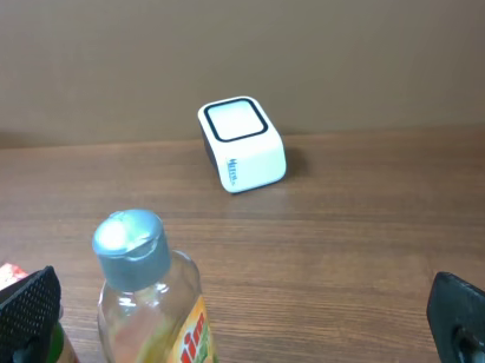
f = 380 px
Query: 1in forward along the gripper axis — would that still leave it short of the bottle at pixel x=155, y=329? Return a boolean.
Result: True
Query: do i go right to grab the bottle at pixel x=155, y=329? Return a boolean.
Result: False
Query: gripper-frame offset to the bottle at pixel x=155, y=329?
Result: Left: 1.6in, down: 3.0in, forward: 2.1in
